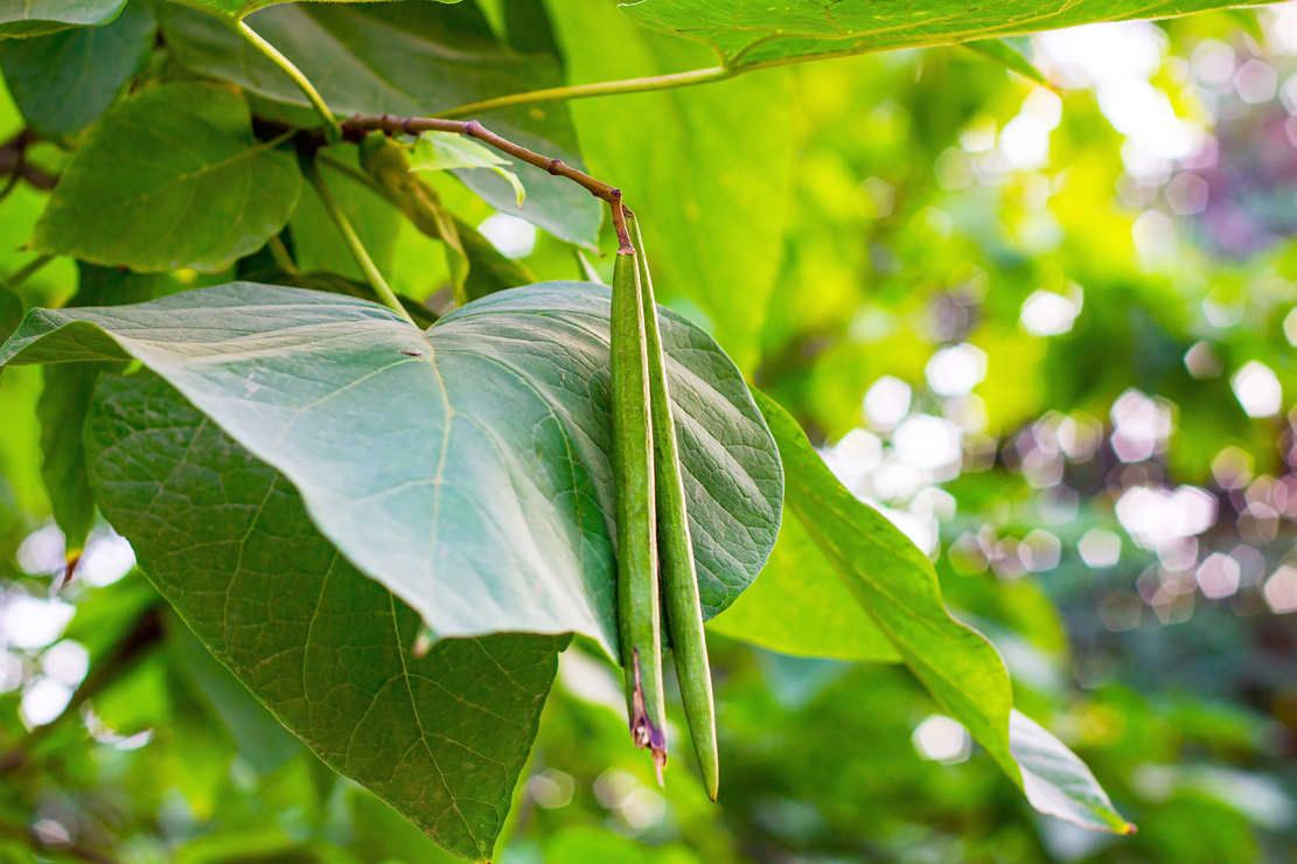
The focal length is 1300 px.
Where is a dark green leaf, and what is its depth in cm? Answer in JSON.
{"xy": [915, 629], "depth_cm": 59.9}
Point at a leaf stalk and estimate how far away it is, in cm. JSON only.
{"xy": [354, 242], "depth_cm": 62.2}
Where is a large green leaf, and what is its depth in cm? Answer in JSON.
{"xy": [315, 622], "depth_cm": 49.0}
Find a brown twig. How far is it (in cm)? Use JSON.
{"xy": [497, 143], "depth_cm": 51.3}
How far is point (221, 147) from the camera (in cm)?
64.7
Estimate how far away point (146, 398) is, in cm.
50.9
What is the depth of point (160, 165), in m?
0.63
